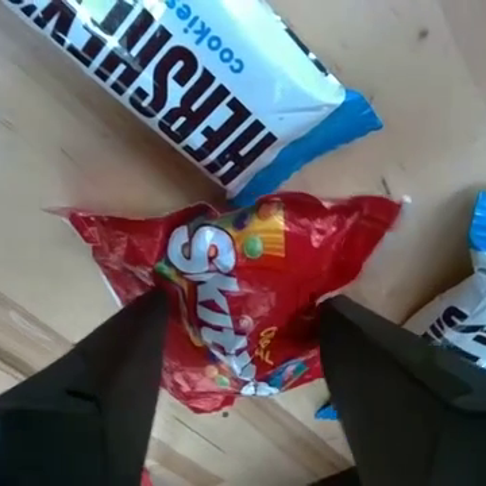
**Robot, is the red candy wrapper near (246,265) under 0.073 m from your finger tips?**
Yes

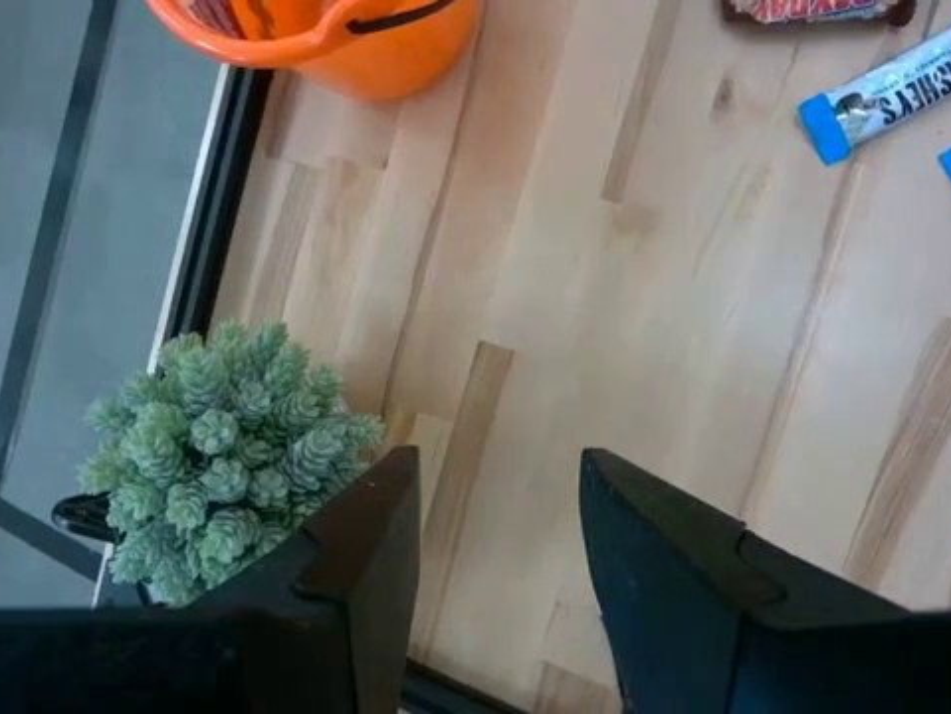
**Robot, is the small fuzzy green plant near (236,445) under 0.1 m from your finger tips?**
No

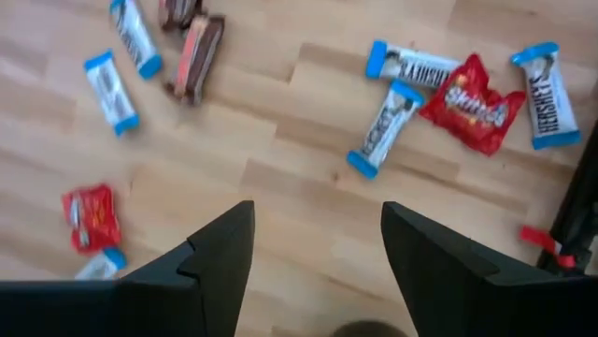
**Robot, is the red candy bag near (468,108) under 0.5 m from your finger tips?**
Yes

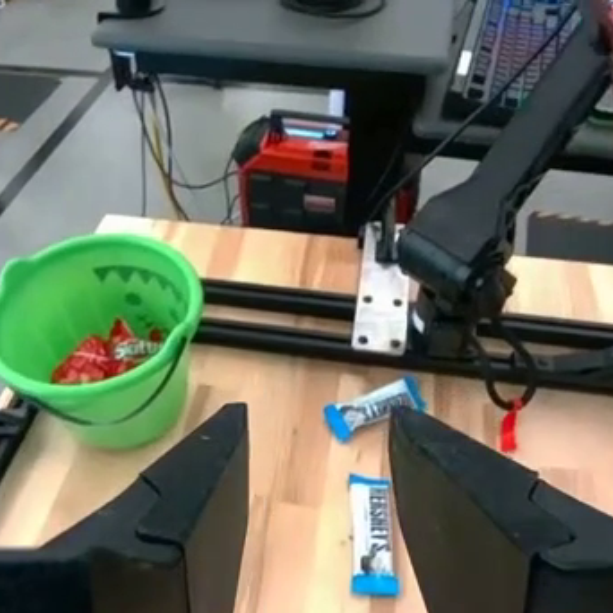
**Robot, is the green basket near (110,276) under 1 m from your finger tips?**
Yes

